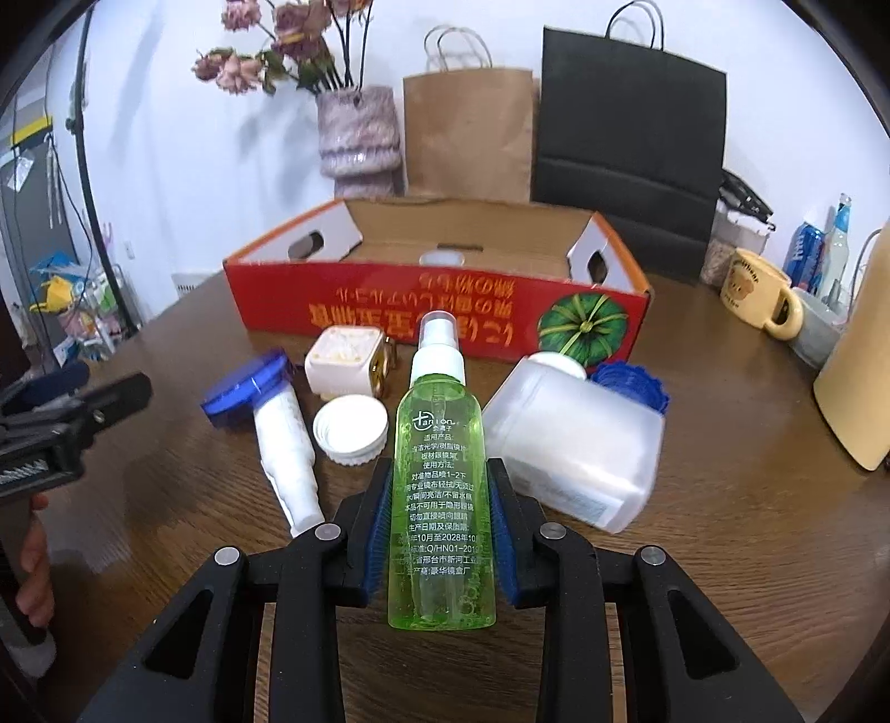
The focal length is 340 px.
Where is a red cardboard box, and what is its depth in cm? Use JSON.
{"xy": [389, 295], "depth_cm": 21.7}
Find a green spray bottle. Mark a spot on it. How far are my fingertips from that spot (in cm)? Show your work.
Where the fingertips would meet: pixel (443, 471), depth ~ 12.9 cm
Green spray bottle: pixel (440, 501), depth ~ 9.2 cm
Ahead = object depth - fingertip depth = 9.2 - 12.9 = -3.7 cm
Right of the fingertips ~ -0.1 cm
Down from the fingertips ~ -0.1 cm
Straight-line distance = sqrt(ahead**2 + right**2 + down**2) = sqrt((-3.7)**2 + (-0.1)**2 + (-0.1)**2) = 3.7 cm
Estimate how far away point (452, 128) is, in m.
0.398
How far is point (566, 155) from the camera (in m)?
0.338
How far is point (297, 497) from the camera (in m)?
0.135
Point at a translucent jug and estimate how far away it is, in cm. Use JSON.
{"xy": [572, 449], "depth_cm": 13.3}
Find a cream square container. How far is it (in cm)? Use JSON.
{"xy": [346, 361], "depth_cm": 18.8}
